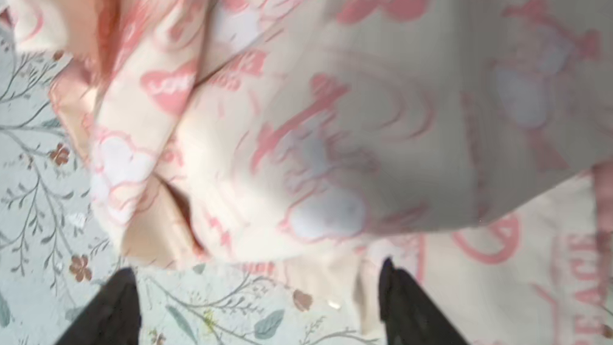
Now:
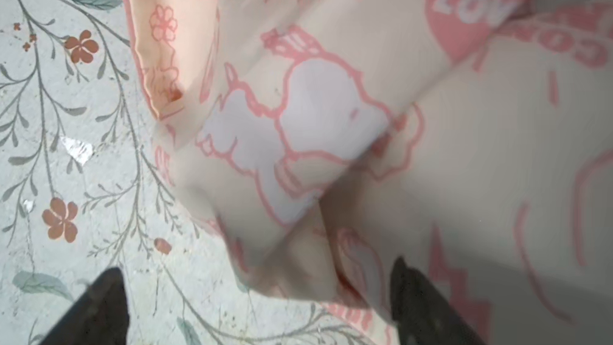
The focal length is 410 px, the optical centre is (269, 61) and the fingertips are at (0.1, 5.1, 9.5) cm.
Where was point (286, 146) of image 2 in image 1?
[109, 185]
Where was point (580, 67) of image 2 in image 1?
[230, 92]
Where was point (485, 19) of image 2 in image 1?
[179, 88]
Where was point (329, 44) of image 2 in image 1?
[111, 127]
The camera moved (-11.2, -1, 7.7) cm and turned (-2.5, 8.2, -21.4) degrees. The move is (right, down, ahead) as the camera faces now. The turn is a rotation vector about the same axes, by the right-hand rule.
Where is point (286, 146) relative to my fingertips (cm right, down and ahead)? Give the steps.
Match in image 1: (109, 185)
Lens distortion: small
Without the rotation = (109, 185) rotated by (2.5, -8.2, 21.4) degrees = (6, 92)
Disparity in x = 6 - 286 = -280 px
Pixels from centre = 6 - 269 = -263 px
Depth = (focal length · move right - pixels from centre · move ahead) / disparity = (410 · (-11.2) - (-263) · 7.7) / (-280) = (-4592 - (-2025.1)) / (-280) = -2566.9 / (-280) = 9.2 cm
Right of the camera = (x - centre x) · depth / focal length = (286 - 269) · 9.2 / 410 = 0.4 cm
Down from the camera = (y - centre y) · depth / focal length = (146 - 61) · 9.2 / 410 = 1.9 cm
Offset = (right, down, depth) - fingertips = (0.4, 1.9, 9.2) - (0.1, 5.1, 9.5) = (0.3, -3.2, -0.3) cm
Would closing now pinch that exact spot? no
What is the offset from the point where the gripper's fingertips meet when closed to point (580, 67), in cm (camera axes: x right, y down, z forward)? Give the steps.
Match in image 1: (230, 92)
Lens distortion: small
Without the rotation = (230, 92) rotated by (2.5, -8.2, 21.4) degrees = (165, 47)
Disparity in x = 165 - 580 = -415 px
Pixels from centre = 165 - 269 = -104 px
Depth = (focal length · move right - pixels from centre · move ahead) / disparity = (410 · (-11.2) - (-104) · 7.7) / (-415) = (-4592 - (-800.8)) / (-415) = -3791.2 / (-415) = 9.1 cm
Right of the camera = (x - centre x) · depth / focal length = (580 - 269) · 9.1 / 410 = 6.9 cm
Down from the camera = (y - centre y) · depth / focal length = (67 - 61) · 9.1 / 410 = 0.1 cm
Offset = (right, down, depth) - fingertips = (6.9, 0.1, 9.1) - (0.1, 5.1, 9.5) = (6.8, -5.0, -0.4) cm
Would closing now pinch that exact spot? no
